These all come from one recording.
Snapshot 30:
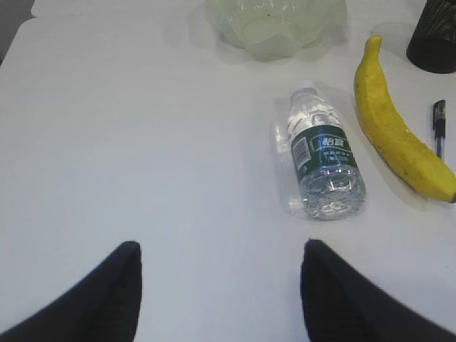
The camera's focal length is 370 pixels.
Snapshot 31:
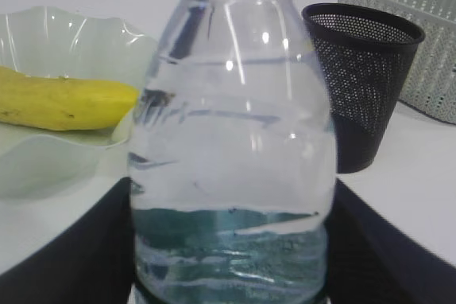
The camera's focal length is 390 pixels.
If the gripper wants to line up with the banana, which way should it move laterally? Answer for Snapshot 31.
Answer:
Left
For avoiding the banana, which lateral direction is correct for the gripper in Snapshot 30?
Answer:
Left
